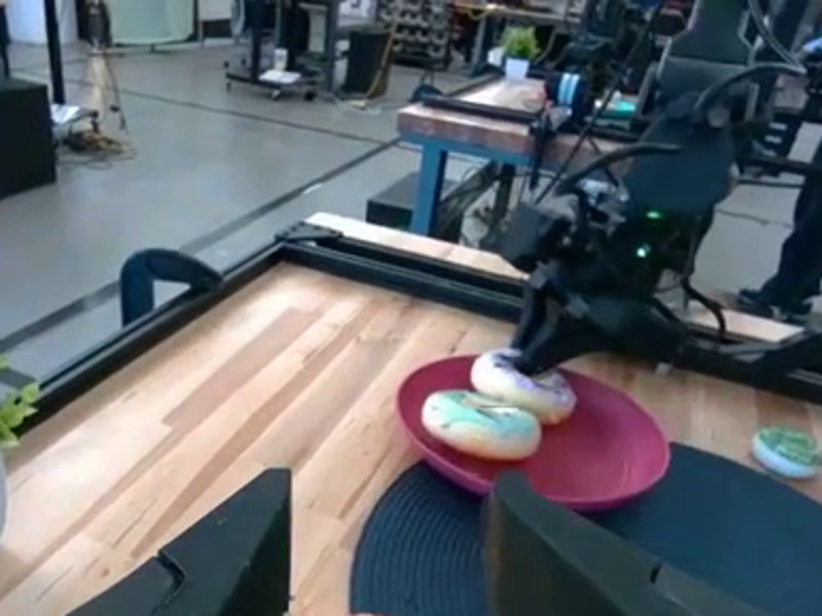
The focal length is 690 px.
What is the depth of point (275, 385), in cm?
59.2
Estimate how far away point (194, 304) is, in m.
0.678
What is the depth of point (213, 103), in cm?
542.3
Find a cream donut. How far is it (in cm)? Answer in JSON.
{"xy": [540, 394], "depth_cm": 53.3}
